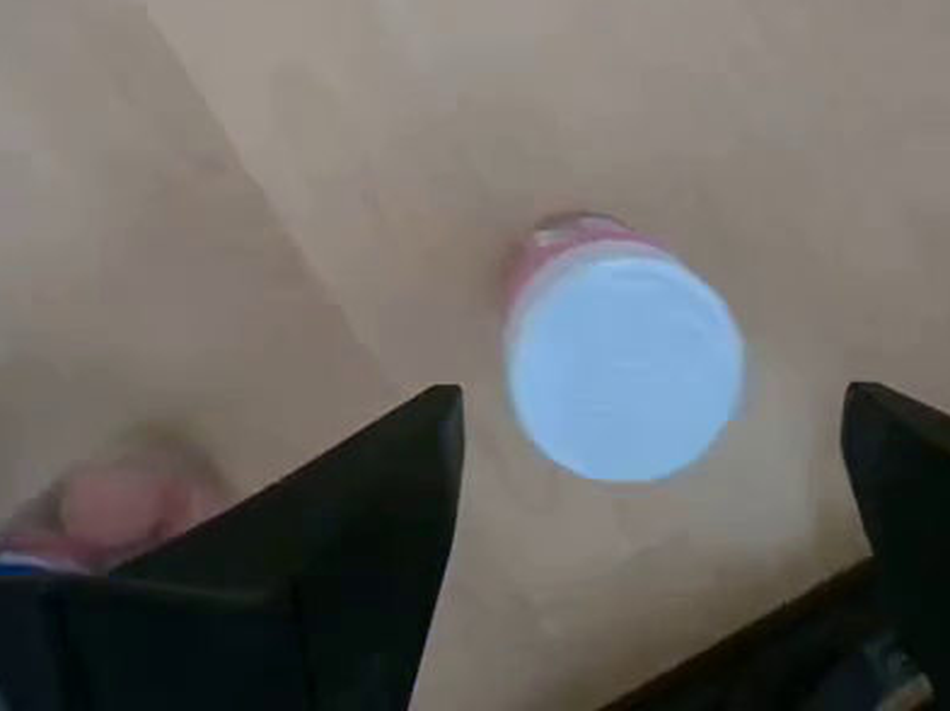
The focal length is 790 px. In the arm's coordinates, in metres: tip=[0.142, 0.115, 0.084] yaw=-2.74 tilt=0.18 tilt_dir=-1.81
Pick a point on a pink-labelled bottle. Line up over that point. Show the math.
Pink-labelled bottle: at (620, 354)
Where the gripper would land: (626, 367)
Error right in the picture ≈ -0.001 m
Error up in the picture ≈ 0.002 m
Picture right, in the arm's axes = (cos(yaw), sin(yaw)) = (cos(-2.74), sin(-2.74)) = (-0.920, -0.391)
Picture up, in the arm's axes = (-sin(yaw), cos(yaw)) = (0.391, -0.920)
Move = error right * picture right + error up * picture up = -0.001 * (-0.920, -0.391) + 0.002 * (0.391, -0.920) = (0.002, -0.001) m
Goal = tip + move = (0.142, 0.115) + (0.002, -0.001) = (0.144, 0.114) m
Distance to move = sqrt(0.002^2 + (-0.001)^2) = 0.002 m
Lined up before the move (within 0.02 m)? 0.002 < 0.02, so yes
